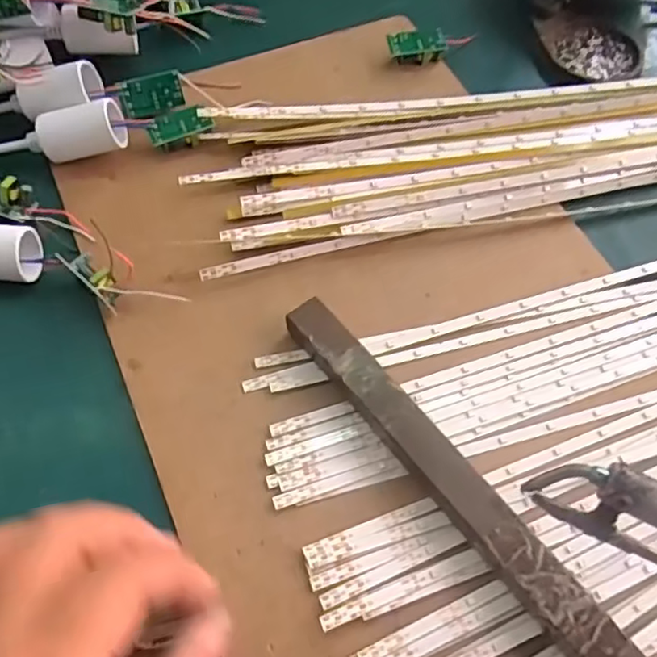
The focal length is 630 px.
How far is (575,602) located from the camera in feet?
0.81

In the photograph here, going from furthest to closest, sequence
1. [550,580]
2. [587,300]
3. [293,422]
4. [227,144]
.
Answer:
[227,144]
[587,300]
[293,422]
[550,580]

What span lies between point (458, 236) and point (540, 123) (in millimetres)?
101

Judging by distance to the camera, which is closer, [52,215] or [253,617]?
[253,617]

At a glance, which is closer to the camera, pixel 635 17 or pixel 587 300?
pixel 587 300

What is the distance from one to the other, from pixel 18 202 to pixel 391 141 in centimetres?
21.6

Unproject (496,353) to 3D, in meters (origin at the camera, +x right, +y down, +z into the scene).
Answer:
(0.086, 0.013, 0.321)

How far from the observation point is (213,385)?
1.005ft

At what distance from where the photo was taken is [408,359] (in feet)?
1.05

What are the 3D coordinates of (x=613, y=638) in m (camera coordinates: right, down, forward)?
(0.110, 0.119, 0.241)

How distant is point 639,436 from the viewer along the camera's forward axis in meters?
0.30

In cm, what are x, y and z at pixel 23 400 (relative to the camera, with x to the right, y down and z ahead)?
(-14.9, 3.5, 30.5)

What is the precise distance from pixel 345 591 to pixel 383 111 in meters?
0.28

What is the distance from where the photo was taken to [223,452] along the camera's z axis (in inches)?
11.48

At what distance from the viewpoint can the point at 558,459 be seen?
11.60 inches

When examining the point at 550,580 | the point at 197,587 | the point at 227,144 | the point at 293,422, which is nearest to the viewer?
the point at 197,587

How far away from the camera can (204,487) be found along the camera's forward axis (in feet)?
0.93

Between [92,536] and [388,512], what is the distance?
0.429 feet

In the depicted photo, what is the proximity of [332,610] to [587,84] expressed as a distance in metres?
0.36

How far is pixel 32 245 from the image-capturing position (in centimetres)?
33.1

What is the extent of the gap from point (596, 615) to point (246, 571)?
0.467 ft

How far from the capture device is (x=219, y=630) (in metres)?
0.20

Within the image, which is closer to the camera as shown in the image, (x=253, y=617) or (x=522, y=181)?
(x=253, y=617)
